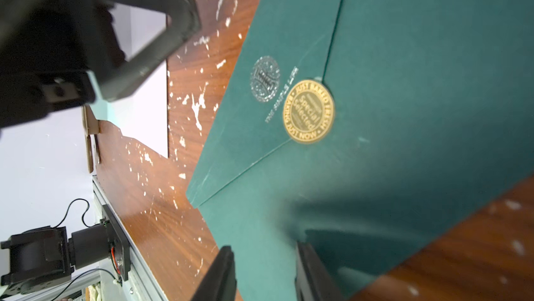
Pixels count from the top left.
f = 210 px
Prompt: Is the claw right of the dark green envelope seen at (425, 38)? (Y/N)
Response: N.

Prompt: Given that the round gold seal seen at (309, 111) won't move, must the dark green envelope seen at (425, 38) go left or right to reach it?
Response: left

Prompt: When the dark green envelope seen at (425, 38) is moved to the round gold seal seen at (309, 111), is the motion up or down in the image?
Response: down

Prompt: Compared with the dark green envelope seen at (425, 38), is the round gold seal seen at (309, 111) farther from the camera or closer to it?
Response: farther

